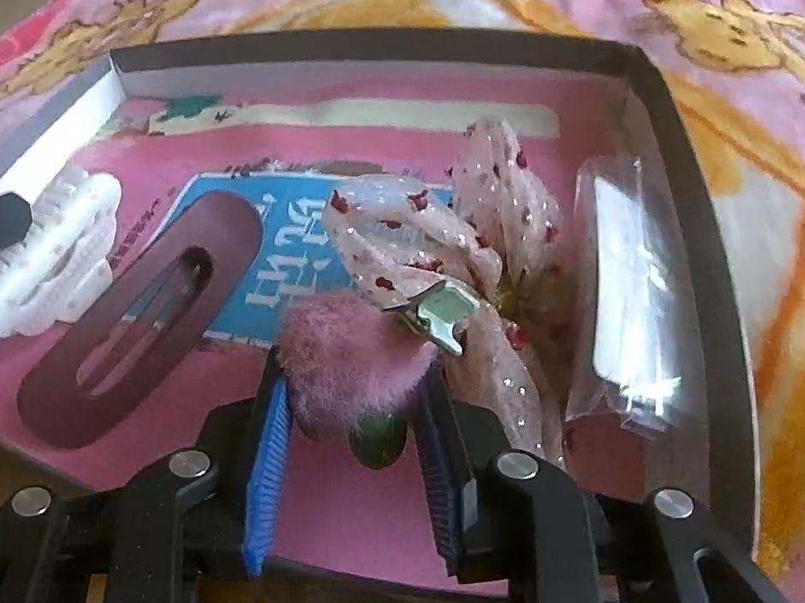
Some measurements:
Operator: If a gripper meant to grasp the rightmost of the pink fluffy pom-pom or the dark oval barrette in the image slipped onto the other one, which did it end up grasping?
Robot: The dark oval barrette
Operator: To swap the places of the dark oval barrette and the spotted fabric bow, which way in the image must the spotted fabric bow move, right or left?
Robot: Left
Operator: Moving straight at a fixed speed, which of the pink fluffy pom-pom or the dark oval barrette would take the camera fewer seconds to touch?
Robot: The pink fluffy pom-pom
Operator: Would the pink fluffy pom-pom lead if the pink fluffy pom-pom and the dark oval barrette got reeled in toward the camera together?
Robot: Yes
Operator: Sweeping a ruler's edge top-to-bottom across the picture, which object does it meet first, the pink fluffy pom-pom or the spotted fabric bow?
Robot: The spotted fabric bow
